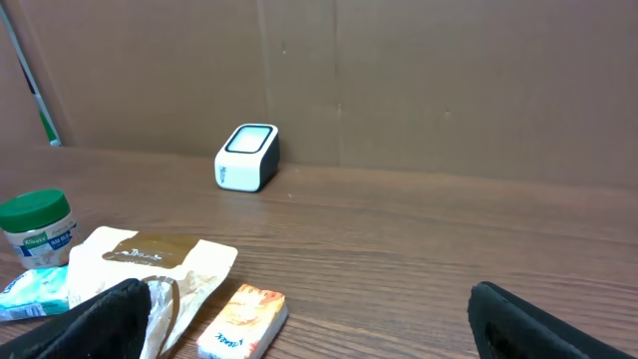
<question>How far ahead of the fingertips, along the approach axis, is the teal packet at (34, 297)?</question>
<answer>17.0 cm</answer>
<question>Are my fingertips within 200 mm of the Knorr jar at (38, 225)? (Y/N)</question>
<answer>N</answer>
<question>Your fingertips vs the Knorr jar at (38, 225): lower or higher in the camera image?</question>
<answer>Lower</answer>
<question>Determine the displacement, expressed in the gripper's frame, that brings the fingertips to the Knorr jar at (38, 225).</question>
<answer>Left by 32.5 cm, down by 13.4 cm and forward by 24.1 cm</answer>
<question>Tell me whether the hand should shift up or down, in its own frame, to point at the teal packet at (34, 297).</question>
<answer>Down</answer>
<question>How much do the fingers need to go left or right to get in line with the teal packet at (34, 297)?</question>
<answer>Left by 28.5 cm</answer>
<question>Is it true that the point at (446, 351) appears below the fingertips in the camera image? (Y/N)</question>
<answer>Y</answer>
